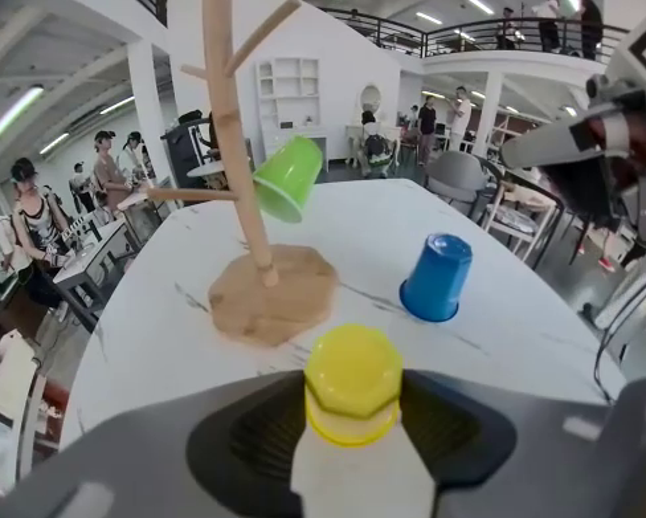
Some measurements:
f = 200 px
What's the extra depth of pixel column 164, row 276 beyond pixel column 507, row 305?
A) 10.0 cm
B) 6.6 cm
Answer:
A
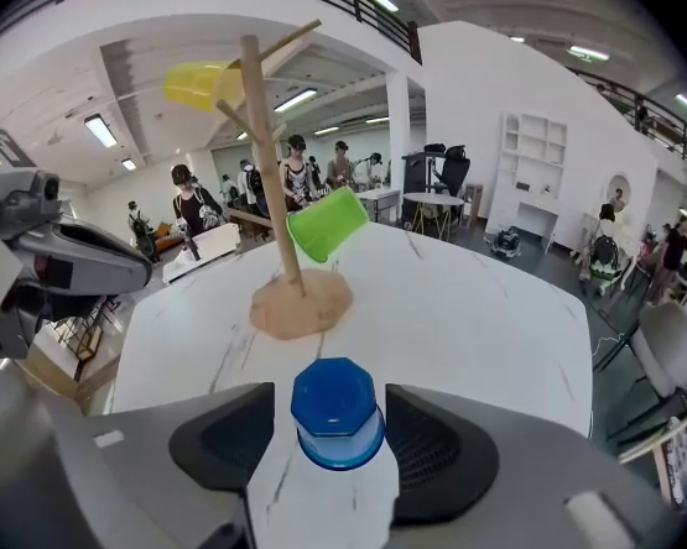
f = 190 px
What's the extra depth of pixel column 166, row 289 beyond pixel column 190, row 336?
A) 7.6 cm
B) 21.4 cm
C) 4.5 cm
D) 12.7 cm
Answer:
D
